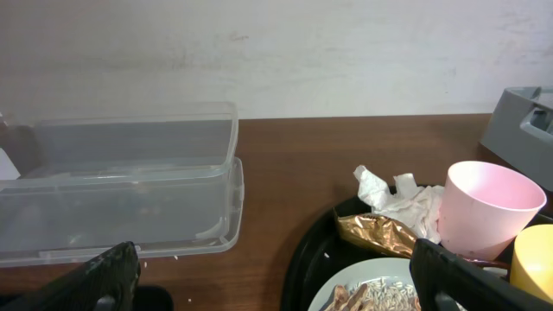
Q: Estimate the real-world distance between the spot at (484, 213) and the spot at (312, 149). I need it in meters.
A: Roughly 0.297 meters in a straight line.
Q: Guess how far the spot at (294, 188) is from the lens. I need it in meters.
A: The depth is 0.411 meters.
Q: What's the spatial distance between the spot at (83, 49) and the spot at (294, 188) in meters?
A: That's roughly 0.491 meters.
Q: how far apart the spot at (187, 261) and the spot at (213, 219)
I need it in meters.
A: It comes to 0.052 meters.
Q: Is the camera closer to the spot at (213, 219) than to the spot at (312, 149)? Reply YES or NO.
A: YES
